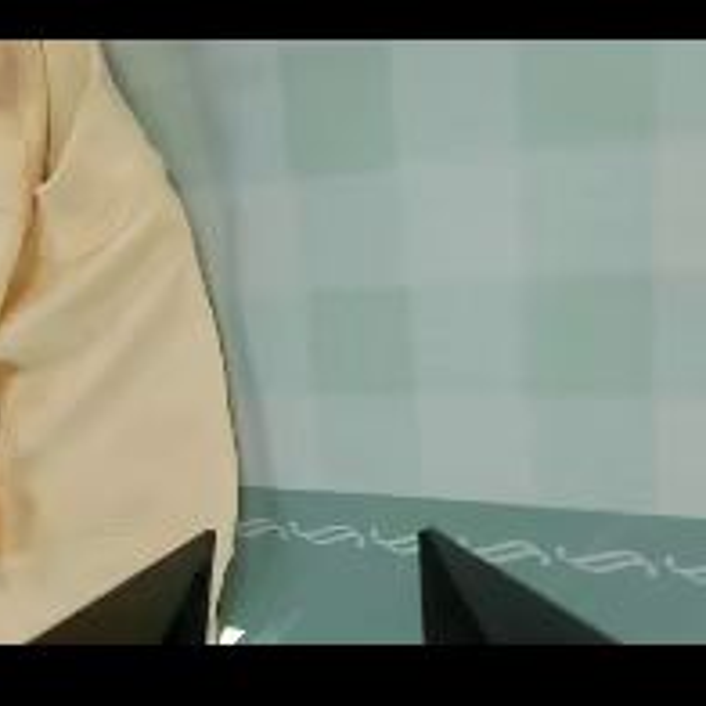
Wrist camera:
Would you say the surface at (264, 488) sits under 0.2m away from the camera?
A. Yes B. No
B
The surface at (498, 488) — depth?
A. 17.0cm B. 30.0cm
B
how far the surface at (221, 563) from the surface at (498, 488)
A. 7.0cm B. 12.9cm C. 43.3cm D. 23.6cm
B
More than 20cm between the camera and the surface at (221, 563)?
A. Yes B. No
A
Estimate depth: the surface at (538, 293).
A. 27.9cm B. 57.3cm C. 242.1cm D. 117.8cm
A
